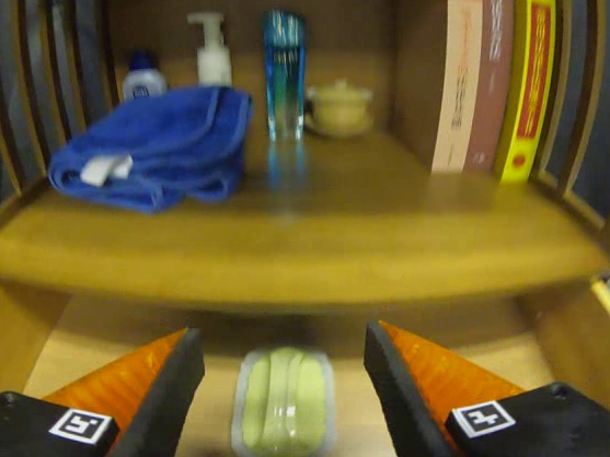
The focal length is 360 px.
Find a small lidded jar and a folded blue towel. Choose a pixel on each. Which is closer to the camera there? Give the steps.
Small lidded jar: at (340, 107), depth: about 42.7 cm
Folded blue towel: at (156, 157), depth: about 30.0 cm
Compare the depths: 30.0 < 42.7
Answer: folded blue towel
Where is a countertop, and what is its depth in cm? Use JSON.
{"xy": [296, 250], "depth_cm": 25.4}
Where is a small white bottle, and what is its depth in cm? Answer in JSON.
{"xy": [144, 79], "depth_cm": 44.8}
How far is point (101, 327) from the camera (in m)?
0.303
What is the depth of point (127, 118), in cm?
33.5
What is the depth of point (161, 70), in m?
0.483
